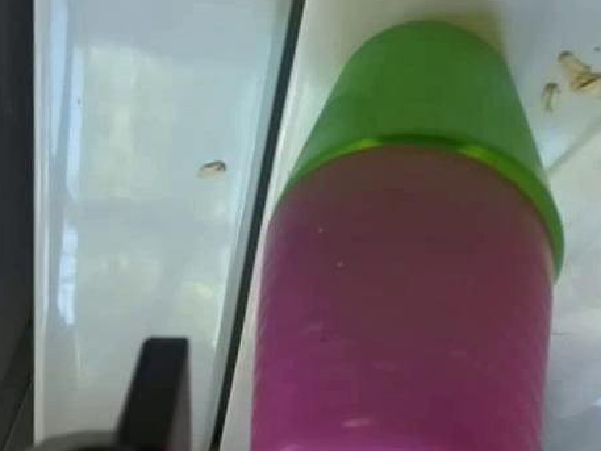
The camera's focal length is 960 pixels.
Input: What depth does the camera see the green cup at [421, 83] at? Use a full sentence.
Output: The camera is separated from the green cup at [421, 83] by 26.0 centimeters.
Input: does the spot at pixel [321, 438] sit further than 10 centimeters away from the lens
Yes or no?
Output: yes
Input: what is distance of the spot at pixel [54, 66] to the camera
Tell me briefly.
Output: The spot at pixel [54, 66] sits 32.9 centimeters from the camera.
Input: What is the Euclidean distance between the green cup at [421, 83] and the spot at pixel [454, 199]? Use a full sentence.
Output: A straight line from the green cup at [421, 83] to the spot at pixel [454, 199] would be 5.0 centimeters long.
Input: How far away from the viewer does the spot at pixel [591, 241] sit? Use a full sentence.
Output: From the viewpoint of this photo, the spot at pixel [591, 241] is 35.0 centimeters away.
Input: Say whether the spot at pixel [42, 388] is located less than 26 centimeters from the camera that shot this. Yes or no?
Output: no
